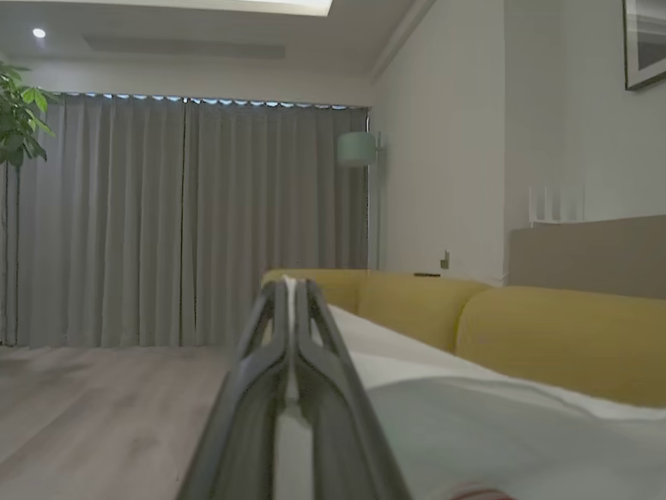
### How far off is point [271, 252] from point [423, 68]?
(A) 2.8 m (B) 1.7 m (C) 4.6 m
(B)

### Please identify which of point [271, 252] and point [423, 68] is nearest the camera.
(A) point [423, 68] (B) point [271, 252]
(A)

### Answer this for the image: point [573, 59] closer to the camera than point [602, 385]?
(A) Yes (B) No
(B)

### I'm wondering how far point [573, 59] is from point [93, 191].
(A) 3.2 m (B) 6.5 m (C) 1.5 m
(A)

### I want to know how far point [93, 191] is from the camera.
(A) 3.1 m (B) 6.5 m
(A)

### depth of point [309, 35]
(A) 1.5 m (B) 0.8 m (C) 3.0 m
(C)

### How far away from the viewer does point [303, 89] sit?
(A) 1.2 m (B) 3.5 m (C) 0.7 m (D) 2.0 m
(B)

